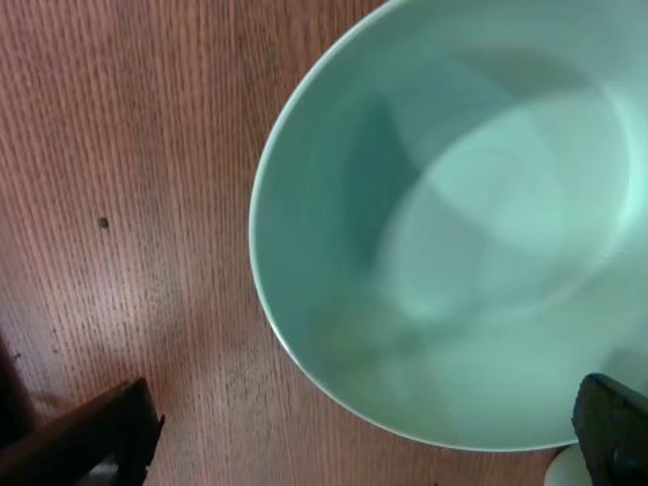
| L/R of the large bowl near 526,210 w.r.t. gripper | right |
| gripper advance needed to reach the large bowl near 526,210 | 62 mm |
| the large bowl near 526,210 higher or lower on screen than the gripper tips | higher |
